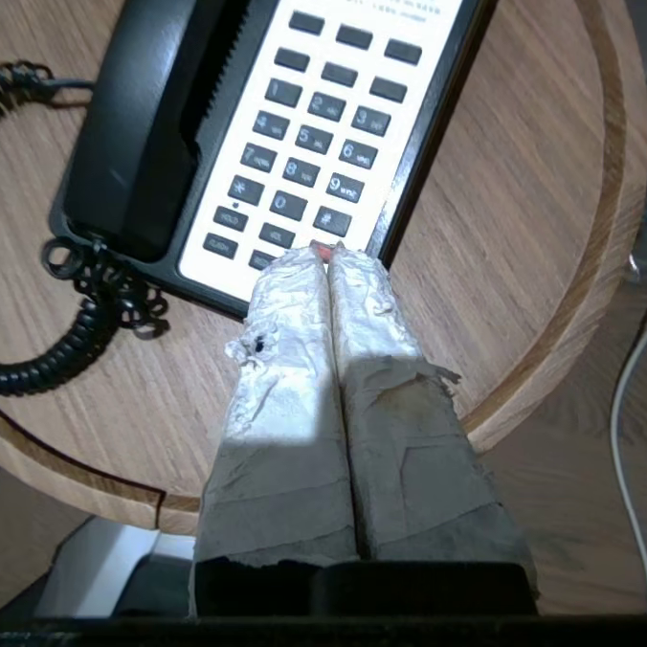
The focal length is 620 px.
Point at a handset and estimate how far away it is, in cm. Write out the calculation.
Pixel: (126, 181)
Opposite edges: (99, 75), (205, 111)
Span in pixels = sqrt((205 - 99)^2 + (111 - 75)^2) = 112 px
True span ≈ 4.5 cm
Distance = focal length * true span / span in pixels = 620 * 4.5 / 112 = 24.9 cm
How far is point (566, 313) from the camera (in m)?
0.277
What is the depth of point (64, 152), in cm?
32.1
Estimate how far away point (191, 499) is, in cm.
28.6
